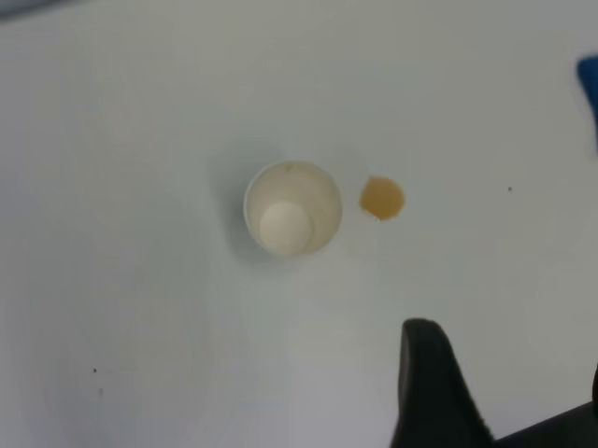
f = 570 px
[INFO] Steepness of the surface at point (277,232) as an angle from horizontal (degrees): 1
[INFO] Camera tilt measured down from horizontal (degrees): 78
